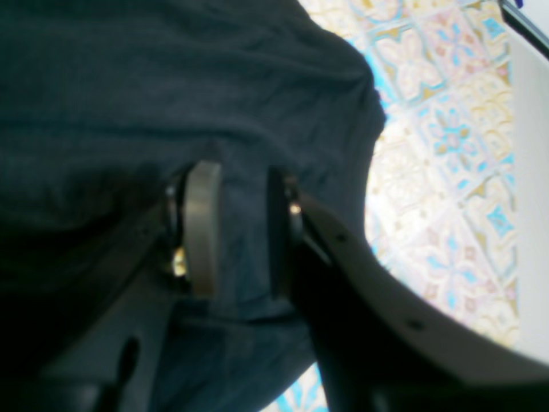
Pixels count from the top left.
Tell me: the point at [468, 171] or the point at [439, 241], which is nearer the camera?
point at [439, 241]

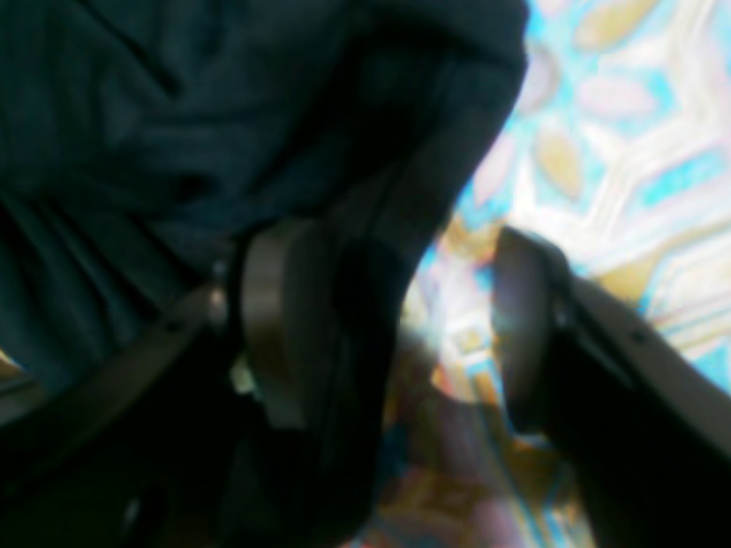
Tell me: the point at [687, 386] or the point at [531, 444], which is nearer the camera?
point at [687, 386]

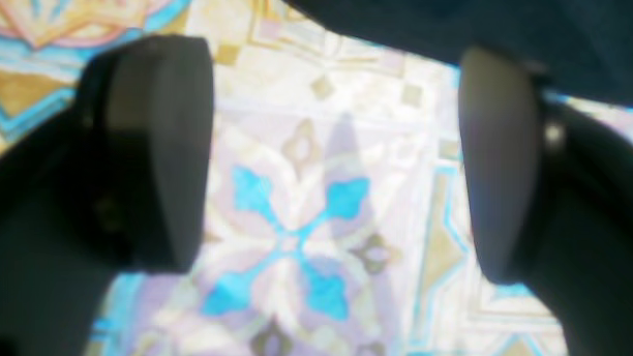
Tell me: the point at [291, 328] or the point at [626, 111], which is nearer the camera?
point at [291, 328]

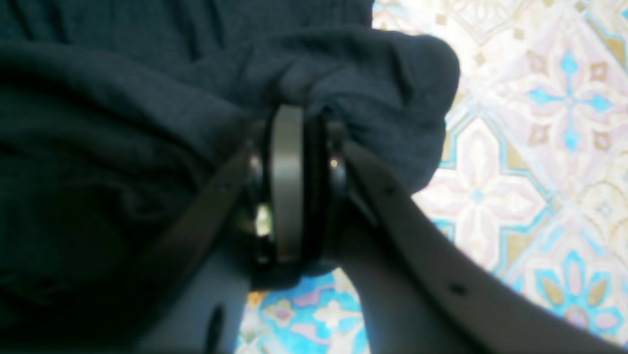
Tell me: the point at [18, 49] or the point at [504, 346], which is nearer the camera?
point at [504, 346]

